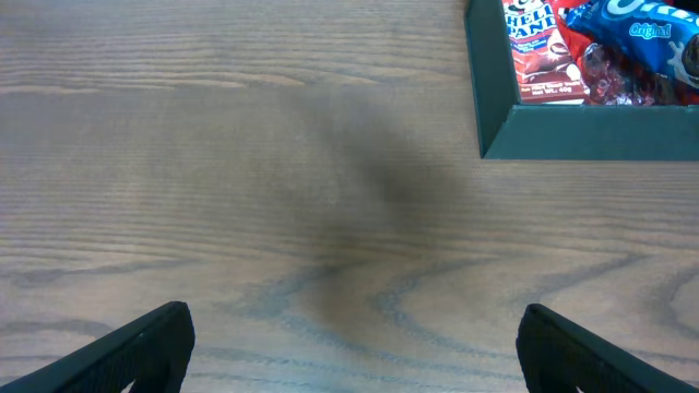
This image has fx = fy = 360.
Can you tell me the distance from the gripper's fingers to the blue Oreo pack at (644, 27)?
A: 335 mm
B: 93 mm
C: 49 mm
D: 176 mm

A

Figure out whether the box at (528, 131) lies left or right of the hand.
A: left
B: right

B

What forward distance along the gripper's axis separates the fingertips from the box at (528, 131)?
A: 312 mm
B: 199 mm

B

